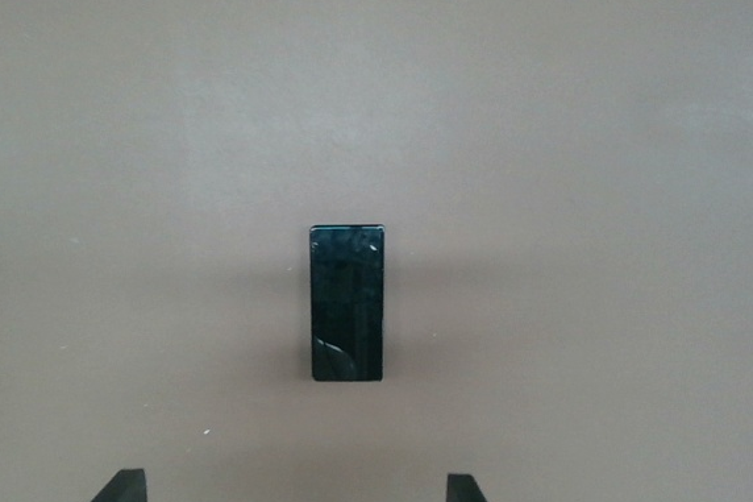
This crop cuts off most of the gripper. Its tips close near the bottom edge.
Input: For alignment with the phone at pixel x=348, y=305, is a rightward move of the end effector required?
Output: yes
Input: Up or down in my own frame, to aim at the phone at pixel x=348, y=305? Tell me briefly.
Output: Up, as the camera sees it.
